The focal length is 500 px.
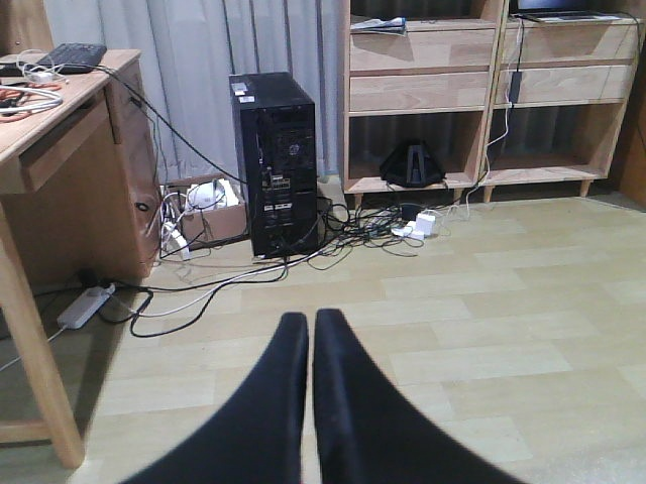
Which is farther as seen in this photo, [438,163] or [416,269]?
[438,163]

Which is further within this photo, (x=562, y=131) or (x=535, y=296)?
(x=562, y=131)

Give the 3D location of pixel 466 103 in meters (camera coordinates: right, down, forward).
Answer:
(0.624, -0.477, 2.028)

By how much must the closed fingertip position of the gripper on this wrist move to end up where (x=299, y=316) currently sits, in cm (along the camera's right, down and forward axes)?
(-0.3, -0.9, -0.9)

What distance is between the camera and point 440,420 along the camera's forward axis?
1.23 meters

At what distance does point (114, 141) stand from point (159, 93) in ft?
2.50

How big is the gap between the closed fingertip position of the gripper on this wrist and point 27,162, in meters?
1.03

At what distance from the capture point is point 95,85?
130.6 centimetres

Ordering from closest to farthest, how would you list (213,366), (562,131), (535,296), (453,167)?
1. (213,366)
2. (535,296)
3. (453,167)
4. (562,131)

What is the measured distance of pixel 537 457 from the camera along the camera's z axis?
1.13 meters

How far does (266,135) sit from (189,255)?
575mm

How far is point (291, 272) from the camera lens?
181.5 centimetres

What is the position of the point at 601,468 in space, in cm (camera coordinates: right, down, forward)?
(63.2, 54.1, 110.2)

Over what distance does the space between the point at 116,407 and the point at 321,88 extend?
1.64 metres

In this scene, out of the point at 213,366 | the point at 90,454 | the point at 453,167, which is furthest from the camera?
the point at 453,167

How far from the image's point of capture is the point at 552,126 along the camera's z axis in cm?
251.3

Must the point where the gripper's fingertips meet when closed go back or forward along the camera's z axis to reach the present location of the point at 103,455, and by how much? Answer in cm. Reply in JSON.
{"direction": "forward", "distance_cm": 103.7}

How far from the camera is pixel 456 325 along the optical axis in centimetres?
153.9

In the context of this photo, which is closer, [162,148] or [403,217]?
[403,217]

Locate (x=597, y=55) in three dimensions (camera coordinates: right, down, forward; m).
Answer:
(1.119, -0.652, 1.984)

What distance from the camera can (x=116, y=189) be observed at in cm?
163.4

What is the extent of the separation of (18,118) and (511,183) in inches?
75.61

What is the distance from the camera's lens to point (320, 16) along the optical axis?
7.293 ft

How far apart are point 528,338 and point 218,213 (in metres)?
1.16

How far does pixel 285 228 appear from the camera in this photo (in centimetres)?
185.9

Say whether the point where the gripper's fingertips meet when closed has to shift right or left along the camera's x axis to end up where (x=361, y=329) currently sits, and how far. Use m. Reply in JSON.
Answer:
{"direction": "right", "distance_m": 0.152}

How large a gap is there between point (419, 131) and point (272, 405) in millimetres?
2474
